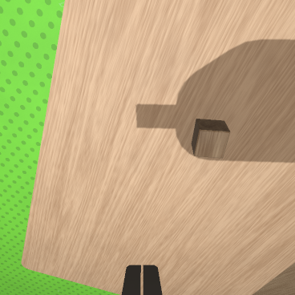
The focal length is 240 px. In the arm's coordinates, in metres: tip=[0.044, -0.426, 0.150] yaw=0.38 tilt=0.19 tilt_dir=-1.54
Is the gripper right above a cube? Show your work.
Cube: at (210, 138)
Going straight down, the gripper lands at: (153, 122)
Offset right in the image ≈ 0.054 m
Offset up in the image ≈ -0.001 m
Image right, in the arm's axes = (cos(yaw), sin(yaw)) = (cos(0.38), sin(0.38)) = (0.929, 0.371)
Image up, in the arm's axes = (-sin(yaw), cos(yaw)) = (-0.371, 0.929)
Move = offset right * image right + offset up * image up = 0.054 * (0.929, 0.371) + (-0.001) * (-0.371, 0.929) = (0.051, 0.019) m
New position = tip + move = (0.044, -0.426) + (0.051, 0.019) = (0.095, -0.407) m
Length of the move = sqrt(0.051^2 + 0.019^2) = 0.054 m
Lined up (within 0.02 m)? 0.054 >= 0.02, so no
